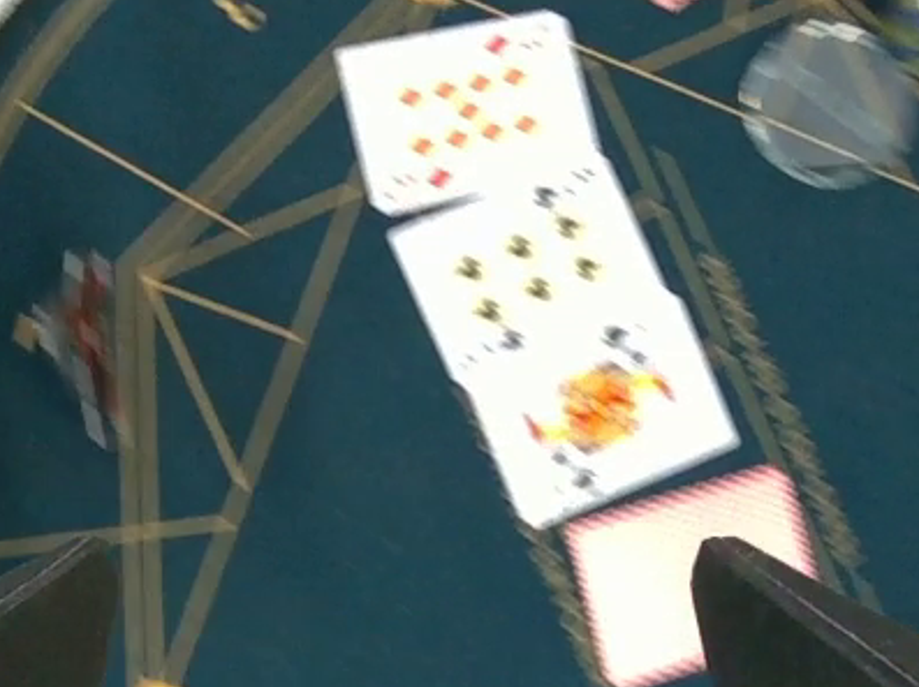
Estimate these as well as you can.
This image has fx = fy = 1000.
the top card at (466, 93) depth ... 15.0 inches
width of the top card at (466, 93) in scene ... 2.4 inches
the top card at (466, 93) size along longest axis ... 3.6 inches
